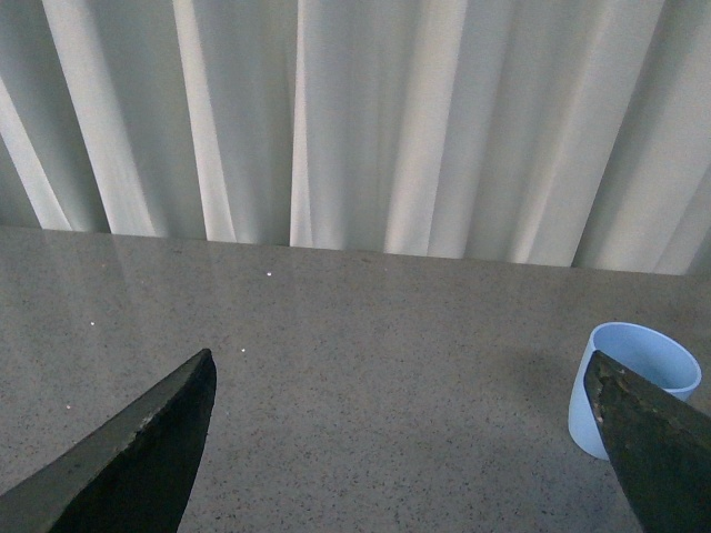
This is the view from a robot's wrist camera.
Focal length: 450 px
Find the real distance, not the image one, between the point at 508,182 and the point at 221,171. Measure in mm. -> Around 399mm, point to point.
The point at 136,38 and the point at 60,369: which is further from the camera? -> That would be the point at 136,38.
What's the depth to the point at 579,259? Measure in mm. -> 672mm.
For this image, determine the depth of the point at 221,171. Measure in mm. -> I'd say 605mm.
Next, the distance between the point at 414,421 and the point at 566,452. Measure in mm. -> Around 132mm, point to point.
